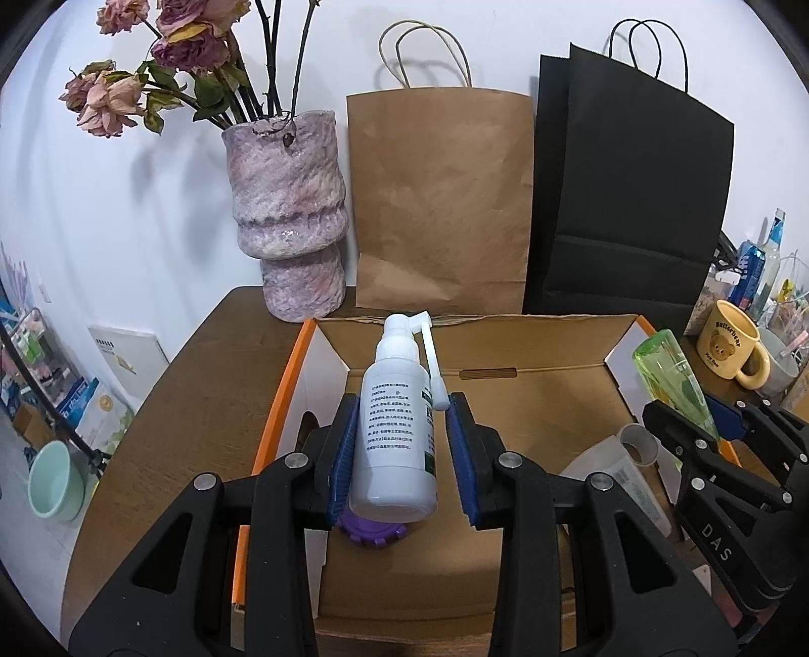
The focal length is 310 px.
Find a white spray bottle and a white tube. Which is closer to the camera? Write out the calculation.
White spray bottle: at (397, 435), depth ≈ 9.5 cm
White tube: at (622, 470), depth ≈ 13.3 cm
Depths: 9.5 < 13.3
Closer: white spray bottle
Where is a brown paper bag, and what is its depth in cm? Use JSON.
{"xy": [440, 202], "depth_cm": 31.2}
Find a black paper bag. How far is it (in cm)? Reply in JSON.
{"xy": [632, 197], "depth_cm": 23.4}
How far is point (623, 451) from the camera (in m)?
0.144
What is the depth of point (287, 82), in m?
0.286
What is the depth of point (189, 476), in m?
0.194
